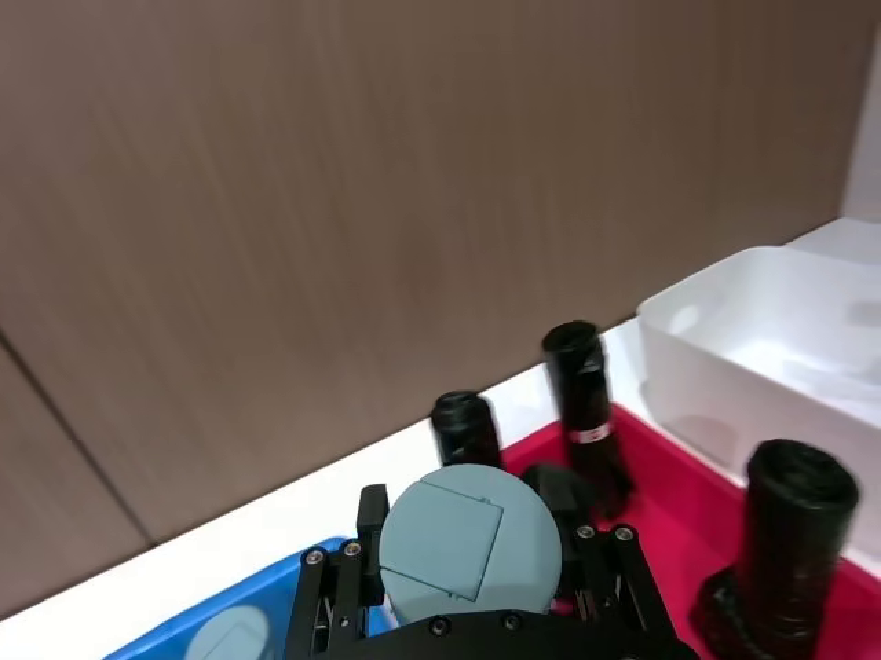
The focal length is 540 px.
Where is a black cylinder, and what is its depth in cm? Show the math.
Location: (463, 425)
Opposite edges: (435, 438), (494, 426)
Span in pixels = √((494 - 435)² + (438 - 426)²) = 60 px
True span ≈ 3.9 cm
Depth = focal length · true span / span in pixels = 540 · 3.9 / 60 = 35.1 cm
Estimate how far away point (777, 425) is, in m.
0.392
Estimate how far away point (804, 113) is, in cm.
67.6
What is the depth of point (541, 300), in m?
0.604
